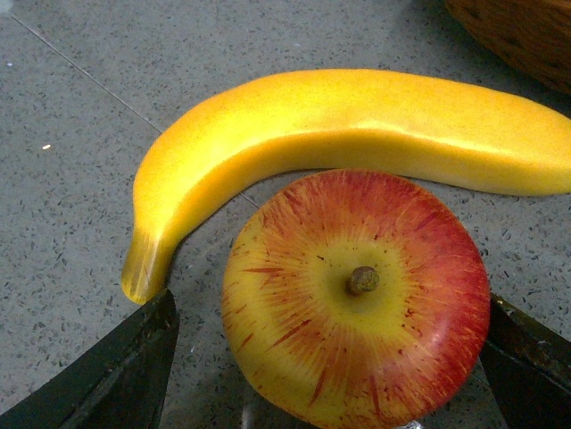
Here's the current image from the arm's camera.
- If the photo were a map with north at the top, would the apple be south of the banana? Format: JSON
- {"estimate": "yes"}
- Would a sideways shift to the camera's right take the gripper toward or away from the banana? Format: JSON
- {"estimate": "toward"}
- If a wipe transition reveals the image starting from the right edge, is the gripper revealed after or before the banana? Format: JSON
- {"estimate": "after"}
